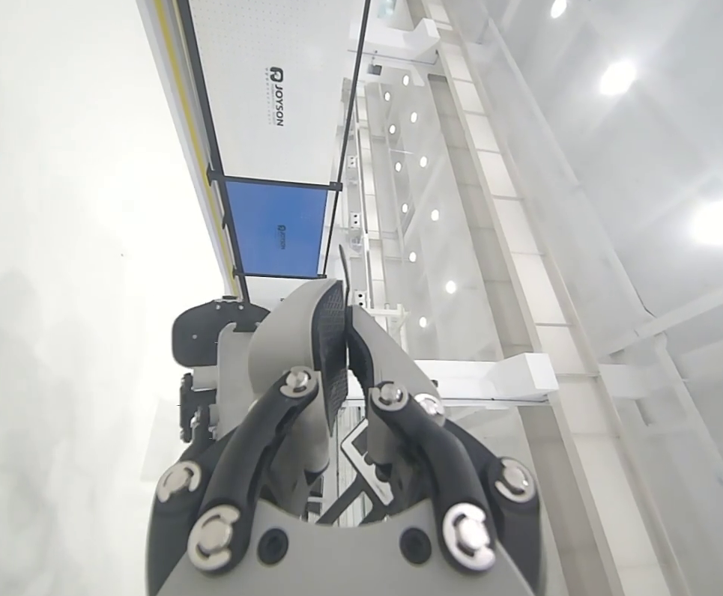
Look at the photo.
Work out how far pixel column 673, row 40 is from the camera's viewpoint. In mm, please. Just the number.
2361

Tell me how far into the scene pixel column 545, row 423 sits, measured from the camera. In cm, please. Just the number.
291.3

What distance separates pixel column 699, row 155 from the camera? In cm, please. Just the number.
222.0

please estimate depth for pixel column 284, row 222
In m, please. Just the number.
2.739

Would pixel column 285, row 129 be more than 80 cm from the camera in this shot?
Yep.

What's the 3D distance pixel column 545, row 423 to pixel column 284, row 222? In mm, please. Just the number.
2702

